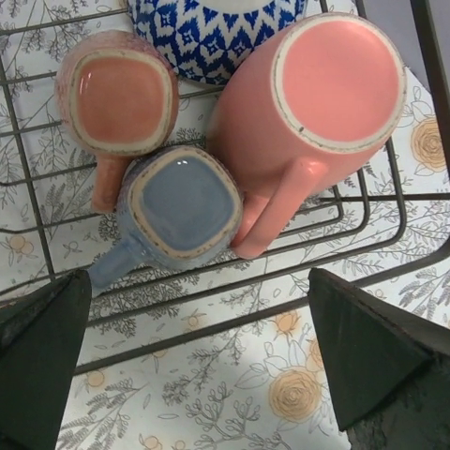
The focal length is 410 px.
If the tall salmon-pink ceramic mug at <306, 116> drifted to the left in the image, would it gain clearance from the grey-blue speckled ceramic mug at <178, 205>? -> no
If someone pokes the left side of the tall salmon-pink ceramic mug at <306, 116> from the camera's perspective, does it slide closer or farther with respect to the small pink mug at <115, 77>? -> farther
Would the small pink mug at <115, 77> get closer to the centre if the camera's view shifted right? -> no
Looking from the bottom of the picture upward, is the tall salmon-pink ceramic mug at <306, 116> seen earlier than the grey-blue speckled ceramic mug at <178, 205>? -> no
